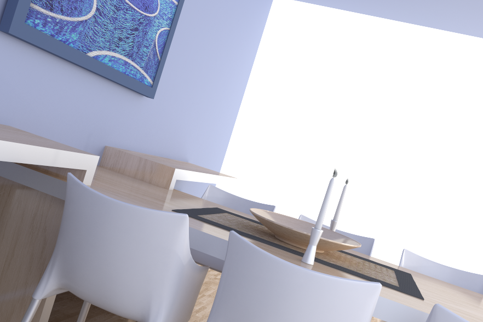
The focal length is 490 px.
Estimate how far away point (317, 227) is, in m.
1.679
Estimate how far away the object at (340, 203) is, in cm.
242.9
